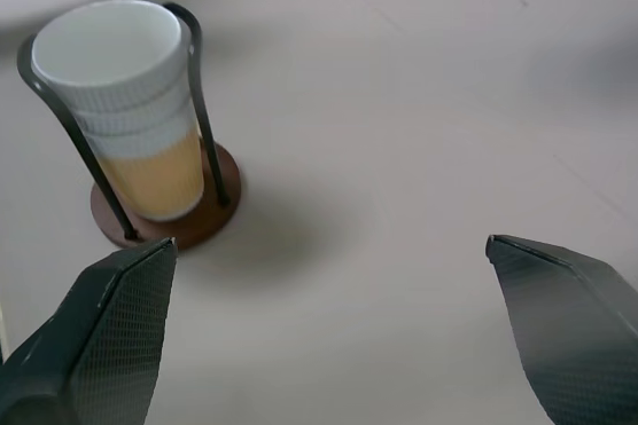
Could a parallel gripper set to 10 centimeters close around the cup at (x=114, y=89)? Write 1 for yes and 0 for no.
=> 1
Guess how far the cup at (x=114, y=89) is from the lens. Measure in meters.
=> Approximately 0.201 meters.
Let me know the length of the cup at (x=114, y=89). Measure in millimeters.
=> Looks like 126 millimeters.
